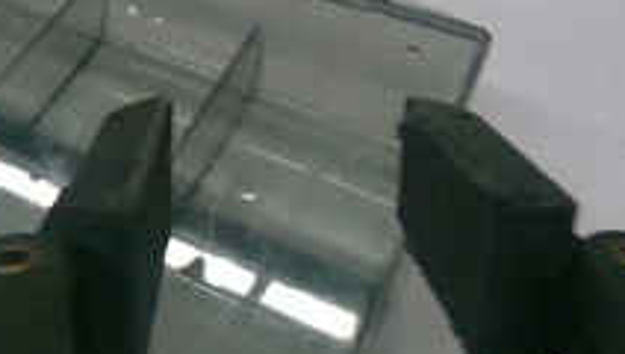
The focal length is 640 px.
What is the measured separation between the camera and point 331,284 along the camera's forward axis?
6.91 inches

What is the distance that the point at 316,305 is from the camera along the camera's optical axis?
173mm

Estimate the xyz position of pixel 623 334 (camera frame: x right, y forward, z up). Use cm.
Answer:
(2.8, 6.4, -1.4)

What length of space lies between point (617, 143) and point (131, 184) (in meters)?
0.166

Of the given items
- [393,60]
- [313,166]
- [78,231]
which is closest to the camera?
[78,231]

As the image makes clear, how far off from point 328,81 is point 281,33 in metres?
0.026

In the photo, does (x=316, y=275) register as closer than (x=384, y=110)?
Yes

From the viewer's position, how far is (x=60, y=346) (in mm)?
56

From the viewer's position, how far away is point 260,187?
0.189m

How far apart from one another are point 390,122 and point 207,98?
58 millimetres

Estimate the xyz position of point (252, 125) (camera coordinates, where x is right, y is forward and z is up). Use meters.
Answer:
(-0.019, 0.200, 0.016)

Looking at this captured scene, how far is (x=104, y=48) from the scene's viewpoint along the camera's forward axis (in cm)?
21.5

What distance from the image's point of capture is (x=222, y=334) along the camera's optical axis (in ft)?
0.551

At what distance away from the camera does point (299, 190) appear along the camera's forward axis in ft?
0.621

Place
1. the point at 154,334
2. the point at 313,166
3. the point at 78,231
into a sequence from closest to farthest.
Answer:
1. the point at 78,231
2. the point at 154,334
3. the point at 313,166

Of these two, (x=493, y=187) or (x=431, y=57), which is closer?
(x=493, y=187)

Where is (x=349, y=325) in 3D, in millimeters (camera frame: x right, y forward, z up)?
(9, 170, -37)

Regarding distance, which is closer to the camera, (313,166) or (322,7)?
(313,166)

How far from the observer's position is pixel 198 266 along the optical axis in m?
0.177

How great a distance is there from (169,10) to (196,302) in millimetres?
109

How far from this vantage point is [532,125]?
0.665 feet

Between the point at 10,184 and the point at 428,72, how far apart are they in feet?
0.449
